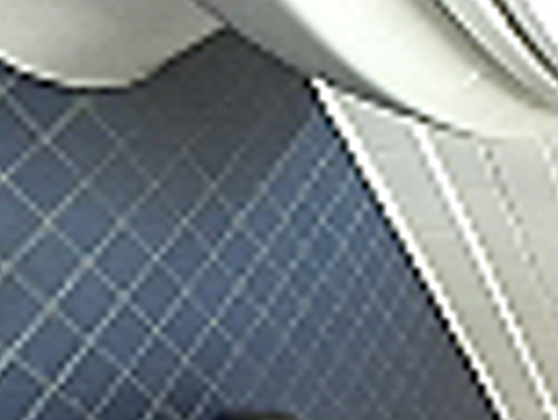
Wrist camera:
Depth to the point at (170, 271), please. (in millimeters) Use a full sentence.
Judging by eye, the point at (170, 271) is 687 millimeters from the camera.
How much distance separates the camera from the point at (177, 133) (millimeters)? Use a full sentence.
The depth of the point at (177, 133) is 698 millimeters.
Estimate how far from the lens the point at (163, 365) is. (in millimeters) Use a full sentence.
The distance between the lens and the point at (163, 365) is 676 millimeters.
What is the distance between the camera and the point at (474, 191) (millimeters)? Use a full sentence.
The point at (474, 191) lies at roughly 840 millimeters from the camera.
depth of the point at (126, 199)
(in millimeters) Use a full sentence.
The z-distance from the camera to the point at (126, 199) is 654 millimeters.
what is distance between the point at (126, 199) and the point at (177, 133)
(in millimeters) Use a full sentence.
The direct distance between the point at (126, 199) and the point at (177, 133) works out to 92 millimeters.
How far from the point at (170, 271) is the point at (380, 249) (millimeters)? Use a full sentence.
The vector from the point at (380, 249) to the point at (170, 271) has a length of 363 millimeters.
Of the point at (380, 249) and the point at (10, 329), is the latter farther from the camera? Yes or no?
no
